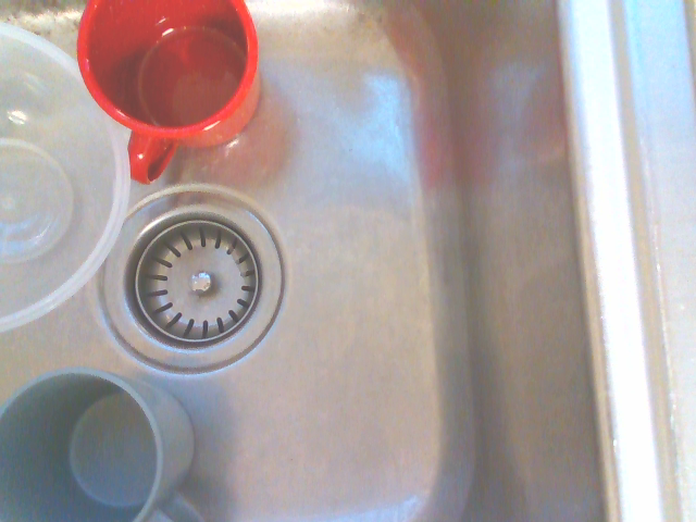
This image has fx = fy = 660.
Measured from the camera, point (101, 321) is 15.6 in away.
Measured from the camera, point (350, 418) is 15.4 in away.
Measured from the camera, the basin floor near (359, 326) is 15.5 in away.
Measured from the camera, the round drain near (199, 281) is 15.8 in away.
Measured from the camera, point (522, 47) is 10.3 in away.
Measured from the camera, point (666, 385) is 8.1 in away.
